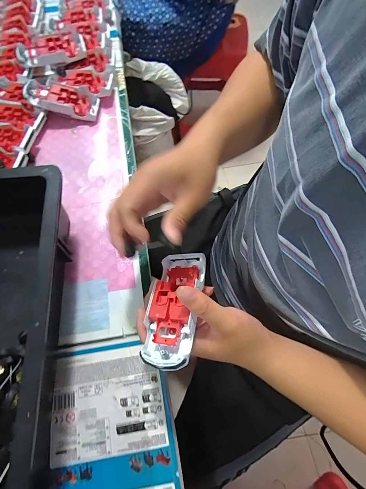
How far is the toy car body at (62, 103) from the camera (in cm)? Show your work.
Edge pixels: (24, 88), (98, 110)
True span ≈ 14.9 cm
Apparent span = √((98 - 24)² + (110 - 88)²) = 77 px
Focal length ≈ 240 px
Depth = focal length × true span / apparent span = 240 × 14.9 / 77 = 46.4 cm
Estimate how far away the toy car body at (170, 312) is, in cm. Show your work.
Edge pixels: (183, 254), (161, 370)
True span ≈ 13.3 cm
Apparent span = √((183 - 161)² + (370 - 254)²) = 118 px
Depth = focal length × true span / apparent span = 240 × 13.3 / 118 = 27.1 cm
